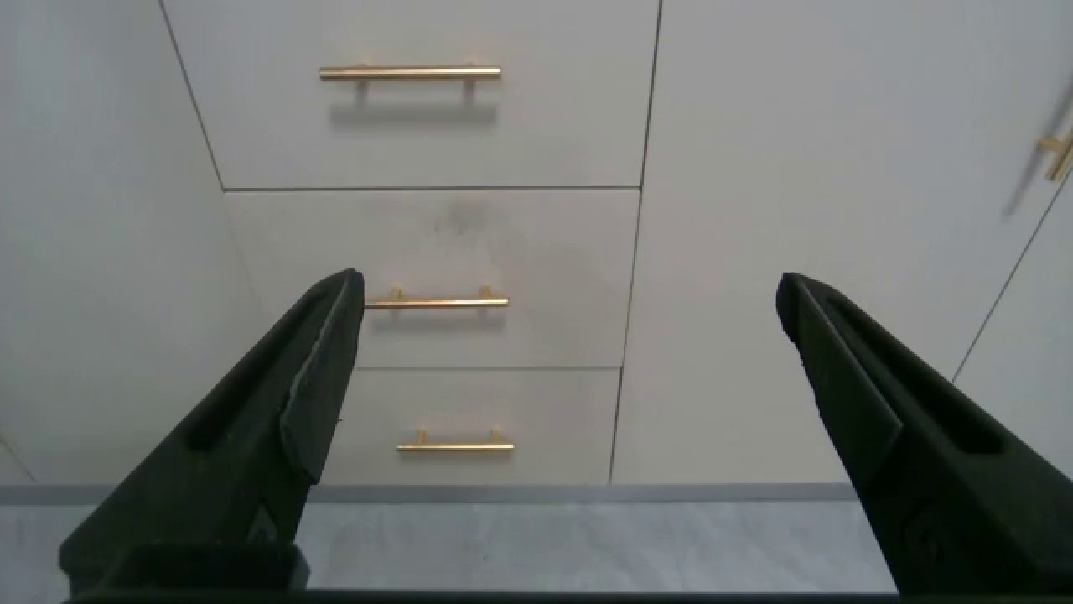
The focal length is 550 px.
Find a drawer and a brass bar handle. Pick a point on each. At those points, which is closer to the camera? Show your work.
Drawer: pixel (542, 126), depth ≈ 51.9 cm
Brass bar handle: pixel (497, 445), depth ≈ 76.1 cm
Comparison: 51.9 < 76.1
Closer to the camera: drawer
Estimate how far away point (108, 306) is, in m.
0.631
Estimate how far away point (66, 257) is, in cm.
59.2
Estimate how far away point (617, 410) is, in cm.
75.4
